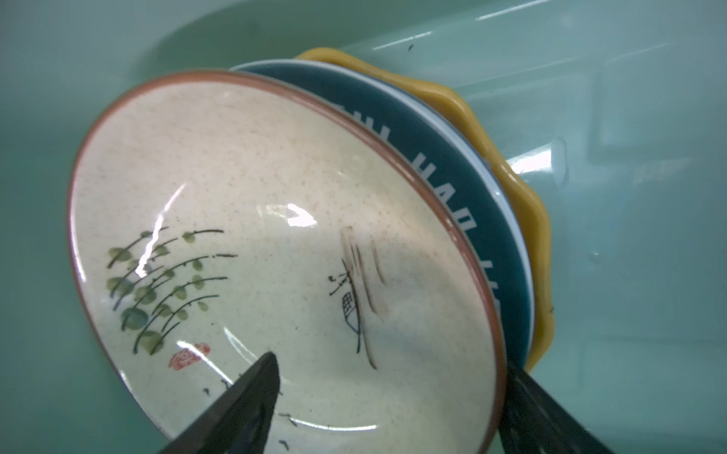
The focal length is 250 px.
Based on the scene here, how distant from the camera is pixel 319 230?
0.088m

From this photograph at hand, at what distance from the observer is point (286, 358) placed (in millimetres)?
108

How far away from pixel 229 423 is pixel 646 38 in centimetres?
17.6

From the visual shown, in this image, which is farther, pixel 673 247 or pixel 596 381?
pixel 596 381

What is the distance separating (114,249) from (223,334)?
0.055m

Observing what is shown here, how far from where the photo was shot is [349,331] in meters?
0.095

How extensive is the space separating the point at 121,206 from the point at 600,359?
8.77 inches

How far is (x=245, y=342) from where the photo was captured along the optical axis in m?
0.113

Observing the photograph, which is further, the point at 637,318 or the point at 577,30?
the point at 637,318

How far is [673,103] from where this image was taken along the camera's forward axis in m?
0.092

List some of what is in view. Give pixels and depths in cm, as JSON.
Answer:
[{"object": "yellow scalloped plate", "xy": [523, 204], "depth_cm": 8.8}, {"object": "dark-rimmed plate", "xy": [453, 157], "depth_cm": 7.7}, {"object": "cream brush-marked plate", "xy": [275, 236], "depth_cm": 9.4}]

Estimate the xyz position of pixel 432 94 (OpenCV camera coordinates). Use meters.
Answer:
(0.019, -0.041, 0.086)

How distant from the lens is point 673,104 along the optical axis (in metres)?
0.092

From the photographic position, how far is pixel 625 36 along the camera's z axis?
9.0 centimetres

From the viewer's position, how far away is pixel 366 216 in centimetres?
8.0

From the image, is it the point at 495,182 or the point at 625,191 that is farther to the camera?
the point at 625,191

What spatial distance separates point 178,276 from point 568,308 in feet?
0.591

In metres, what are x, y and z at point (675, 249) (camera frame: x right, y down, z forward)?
(0.124, 0.011, 0.105)
